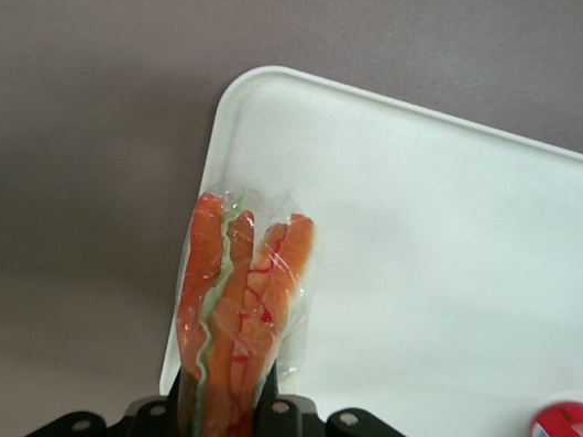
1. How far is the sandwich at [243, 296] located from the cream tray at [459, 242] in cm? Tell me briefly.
17.7 centimetres
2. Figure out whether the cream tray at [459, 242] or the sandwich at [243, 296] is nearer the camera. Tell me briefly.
It's the sandwich.
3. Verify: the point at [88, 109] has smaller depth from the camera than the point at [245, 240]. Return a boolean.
False
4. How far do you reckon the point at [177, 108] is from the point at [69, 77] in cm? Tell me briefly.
Just about 6.8 centimetres.
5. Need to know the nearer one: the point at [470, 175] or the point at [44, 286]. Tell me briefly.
The point at [470, 175] is in front.
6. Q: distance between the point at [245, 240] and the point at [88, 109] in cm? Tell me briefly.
~15.6 centimetres
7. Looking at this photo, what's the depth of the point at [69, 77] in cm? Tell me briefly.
Depth: 25.7 centimetres.
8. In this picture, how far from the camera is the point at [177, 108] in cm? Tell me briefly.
The camera is 26.0 centimetres from the point at [177, 108].
